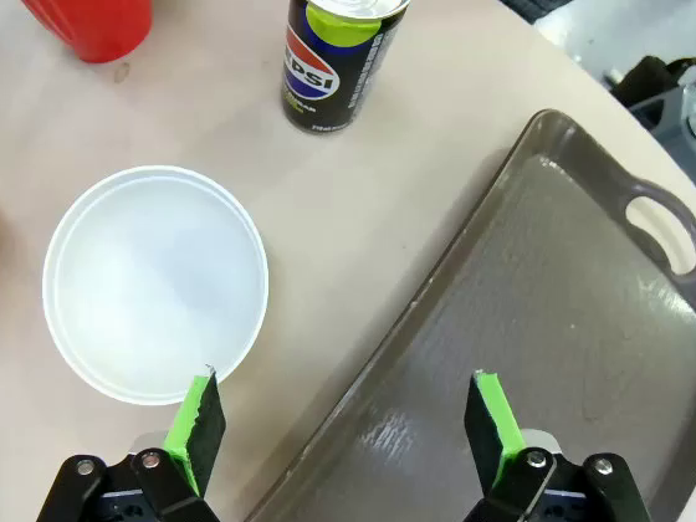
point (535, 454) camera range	92 mm.
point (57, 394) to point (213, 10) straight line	271 mm.
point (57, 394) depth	222 mm.
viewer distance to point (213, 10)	272 mm.
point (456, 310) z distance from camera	261 mm.
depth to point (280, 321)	248 mm.
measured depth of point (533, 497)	78 mm.
